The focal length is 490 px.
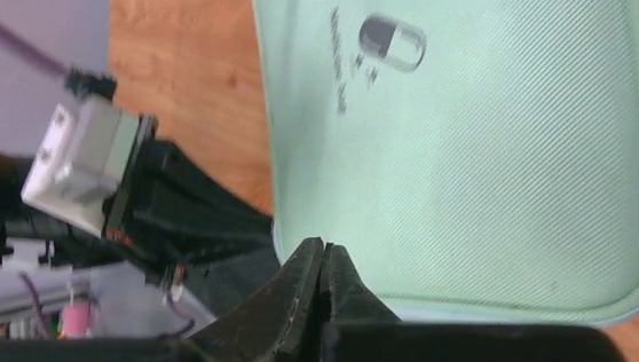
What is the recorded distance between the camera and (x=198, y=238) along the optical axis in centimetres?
32.2

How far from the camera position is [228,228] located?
31.3 centimetres

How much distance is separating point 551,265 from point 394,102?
97 millimetres

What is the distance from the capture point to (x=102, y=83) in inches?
9.44

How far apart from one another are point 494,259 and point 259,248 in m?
0.185

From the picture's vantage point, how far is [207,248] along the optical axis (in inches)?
13.13

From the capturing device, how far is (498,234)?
0.635 ft

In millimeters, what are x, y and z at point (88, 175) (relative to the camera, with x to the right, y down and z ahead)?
(-104, -2, 226)

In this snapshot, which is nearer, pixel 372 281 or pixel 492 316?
pixel 492 316

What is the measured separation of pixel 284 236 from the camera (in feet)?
1.023

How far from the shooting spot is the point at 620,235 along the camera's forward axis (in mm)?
165

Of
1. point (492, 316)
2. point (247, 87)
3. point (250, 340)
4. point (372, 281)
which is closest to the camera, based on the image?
point (250, 340)

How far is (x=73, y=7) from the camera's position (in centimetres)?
75.5

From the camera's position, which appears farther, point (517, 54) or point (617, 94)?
point (517, 54)

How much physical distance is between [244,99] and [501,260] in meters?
0.352

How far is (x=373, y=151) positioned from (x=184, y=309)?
1.559 ft

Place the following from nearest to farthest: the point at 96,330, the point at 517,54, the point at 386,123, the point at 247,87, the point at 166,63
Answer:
the point at 517,54 → the point at 386,123 → the point at 247,87 → the point at 166,63 → the point at 96,330

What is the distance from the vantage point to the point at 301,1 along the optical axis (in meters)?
0.271

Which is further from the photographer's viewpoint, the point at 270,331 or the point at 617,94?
the point at 617,94

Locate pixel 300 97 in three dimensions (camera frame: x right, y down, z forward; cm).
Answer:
(-1.0, -4.7, 28.2)

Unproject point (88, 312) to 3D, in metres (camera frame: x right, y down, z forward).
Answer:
(-0.421, 0.240, 0.910)

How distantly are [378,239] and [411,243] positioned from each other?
0.021 m

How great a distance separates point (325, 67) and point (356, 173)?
59mm
